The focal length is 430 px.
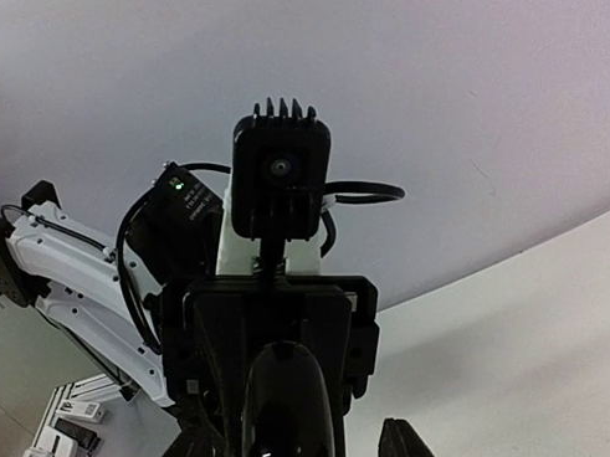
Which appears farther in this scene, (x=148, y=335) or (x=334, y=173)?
(x=334, y=173)

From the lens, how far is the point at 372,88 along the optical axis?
49.6cm

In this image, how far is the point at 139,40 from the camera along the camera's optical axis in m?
0.450

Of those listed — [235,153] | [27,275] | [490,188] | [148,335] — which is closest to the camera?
[235,153]

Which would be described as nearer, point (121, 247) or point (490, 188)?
point (121, 247)

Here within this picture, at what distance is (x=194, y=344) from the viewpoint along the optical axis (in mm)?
180

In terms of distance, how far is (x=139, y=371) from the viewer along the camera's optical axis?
441mm

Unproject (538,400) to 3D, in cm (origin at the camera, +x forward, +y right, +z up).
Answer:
(41.4, 26.9, -19.7)

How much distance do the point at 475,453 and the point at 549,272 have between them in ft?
0.946

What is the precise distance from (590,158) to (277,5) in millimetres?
501

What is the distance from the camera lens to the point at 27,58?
0.444m

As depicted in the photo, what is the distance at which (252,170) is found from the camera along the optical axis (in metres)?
0.155

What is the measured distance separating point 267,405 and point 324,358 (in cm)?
6.3

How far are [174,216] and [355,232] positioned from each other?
383 mm

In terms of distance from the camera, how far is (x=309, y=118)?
14.9 cm

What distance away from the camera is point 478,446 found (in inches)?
16.05

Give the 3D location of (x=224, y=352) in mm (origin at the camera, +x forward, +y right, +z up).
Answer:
(151, -30, -45)

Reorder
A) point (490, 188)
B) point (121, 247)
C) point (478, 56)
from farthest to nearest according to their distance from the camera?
1. point (490, 188)
2. point (478, 56)
3. point (121, 247)

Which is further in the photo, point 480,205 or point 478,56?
point 480,205

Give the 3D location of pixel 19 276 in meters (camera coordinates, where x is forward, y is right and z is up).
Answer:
(0.363, -0.288, -0.048)

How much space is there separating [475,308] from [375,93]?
0.326m

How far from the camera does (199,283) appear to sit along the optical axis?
18.4 cm

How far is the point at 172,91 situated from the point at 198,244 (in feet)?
1.023
